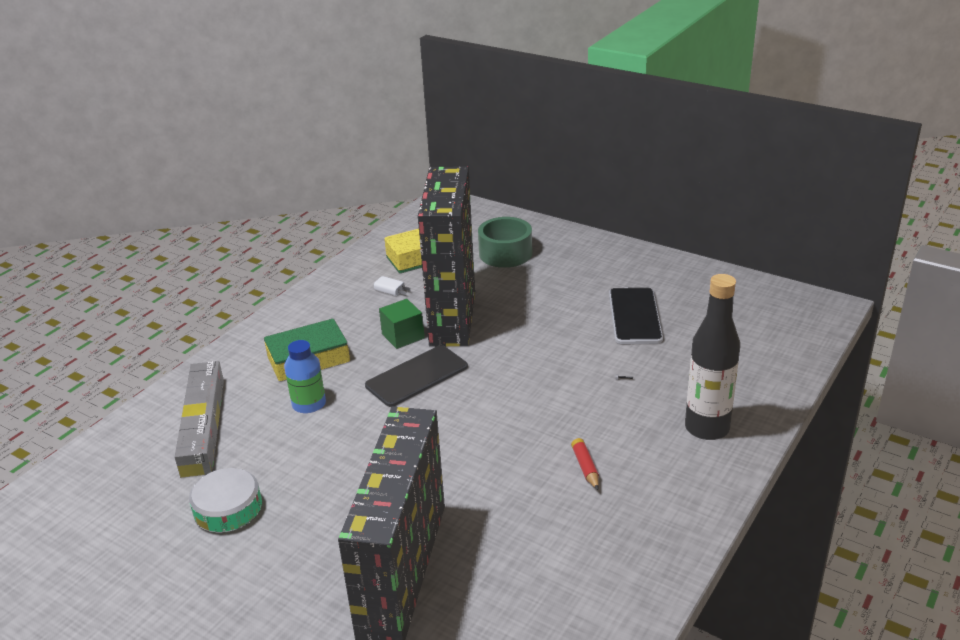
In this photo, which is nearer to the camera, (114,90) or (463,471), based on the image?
(463,471)

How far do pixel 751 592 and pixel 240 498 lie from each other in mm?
1236

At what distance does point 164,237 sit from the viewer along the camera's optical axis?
3.787m

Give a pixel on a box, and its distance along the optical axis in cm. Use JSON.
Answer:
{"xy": [199, 420], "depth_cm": 136.5}

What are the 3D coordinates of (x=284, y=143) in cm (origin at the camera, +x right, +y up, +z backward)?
(-72.1, 65.1, -374.2)

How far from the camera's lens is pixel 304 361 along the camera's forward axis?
4.556ft

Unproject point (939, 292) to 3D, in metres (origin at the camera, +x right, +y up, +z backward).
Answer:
(1.120, 0.067, -2.473)

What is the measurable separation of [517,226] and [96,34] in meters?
2.273

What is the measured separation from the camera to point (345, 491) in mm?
1294

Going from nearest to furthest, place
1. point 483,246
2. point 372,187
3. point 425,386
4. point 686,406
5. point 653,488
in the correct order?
1. point 653,488
2. point 686,406
3. point 425,386
4. point 483,246
5. point 372,187

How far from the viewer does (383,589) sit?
3.426 feet

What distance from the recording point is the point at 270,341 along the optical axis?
4.957 feet

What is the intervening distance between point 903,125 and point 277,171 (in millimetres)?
2736

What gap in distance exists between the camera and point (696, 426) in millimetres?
1342

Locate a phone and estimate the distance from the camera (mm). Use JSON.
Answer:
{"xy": [635, 316], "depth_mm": 1577}

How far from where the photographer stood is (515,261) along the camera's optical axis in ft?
5.662

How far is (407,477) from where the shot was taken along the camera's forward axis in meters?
1.083

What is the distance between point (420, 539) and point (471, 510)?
13.2 centimetres

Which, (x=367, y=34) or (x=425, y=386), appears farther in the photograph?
(x=367, y=34)
